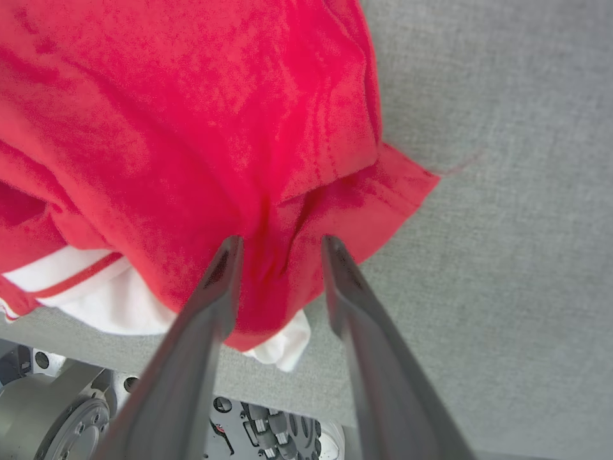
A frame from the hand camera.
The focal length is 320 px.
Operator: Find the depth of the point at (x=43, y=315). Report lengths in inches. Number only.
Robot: 6.3
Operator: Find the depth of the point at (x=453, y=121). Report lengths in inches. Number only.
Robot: 4.6
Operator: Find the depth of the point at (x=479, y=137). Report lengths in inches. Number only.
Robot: 4.7
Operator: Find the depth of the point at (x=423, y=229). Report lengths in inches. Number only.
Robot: 5.1
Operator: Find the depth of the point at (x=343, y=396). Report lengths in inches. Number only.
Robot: 6.4
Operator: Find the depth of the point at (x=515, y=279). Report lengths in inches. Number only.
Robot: 5.4
